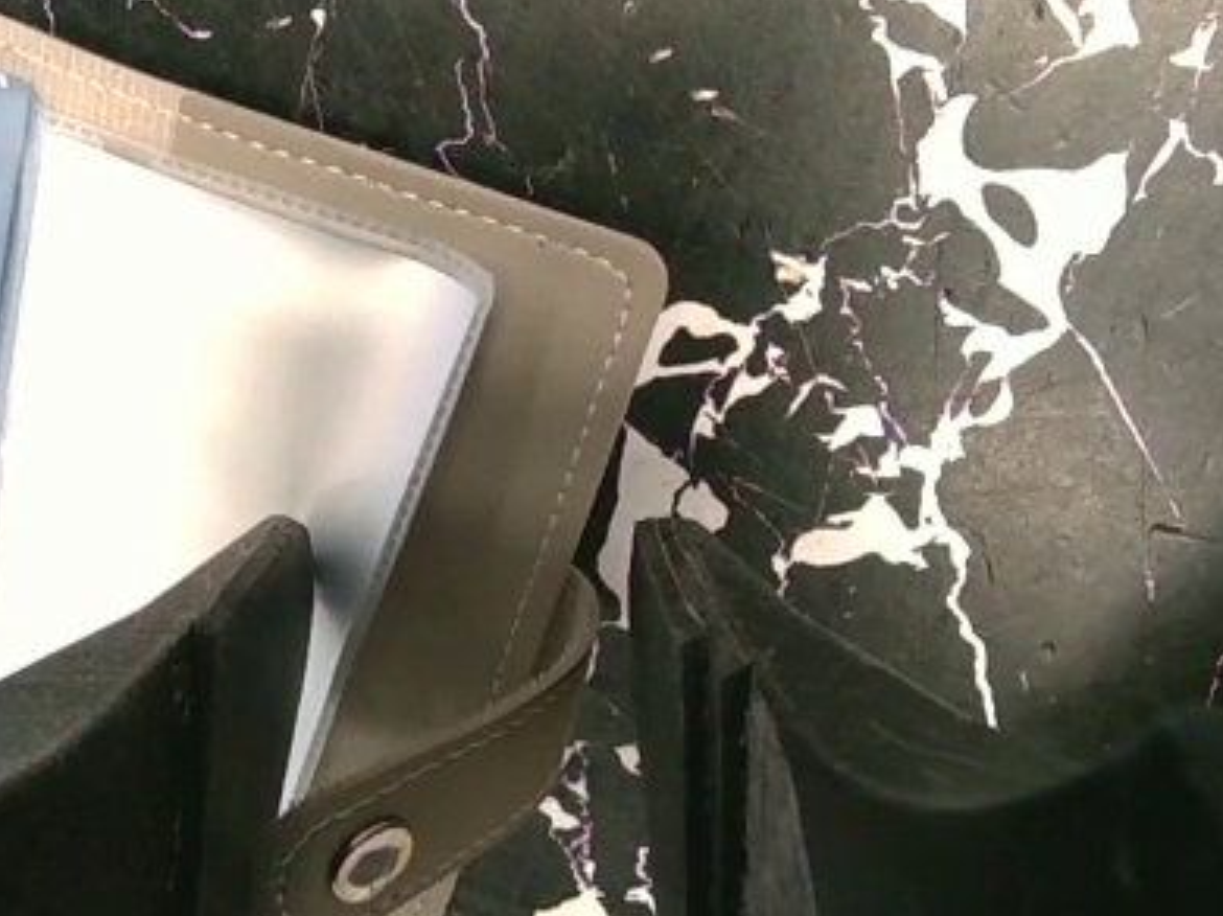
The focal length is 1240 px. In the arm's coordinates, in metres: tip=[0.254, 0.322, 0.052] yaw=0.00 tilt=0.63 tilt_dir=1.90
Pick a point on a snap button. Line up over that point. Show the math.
Snap button: pixel (377, 857)
Going straight down, the gripper lands at: (468, 539)
Error right in the picture ≈ -0.001 m
Error up in the picture ≈ -0.022 m
Picture right, in the arm's axes = (cos(yaw), sin(yaw)) = (cos(0.00), sin(0.00)) = (1.000, 0.000)
Picture up, in the arm's axes = (-sin(yaw), cos(yaw)) = (0.000, 1.000)
Move = error right * picture right + error up * picture up = -0.001 * (1.000, 0.000) + (-0.022) * (0.000, 1.000) = (-0.001, -0.022) m
New position = tip + move = (0.254, 0.322) + (-0.001, -0.022) = (0.253, 0.300) m
Distance to move = sqrt((-0.001)^2 + (-0.022)^2) = 0.022 m
Lined up before moving (within 0.02 m)? 0.022 >= 0.02, so no
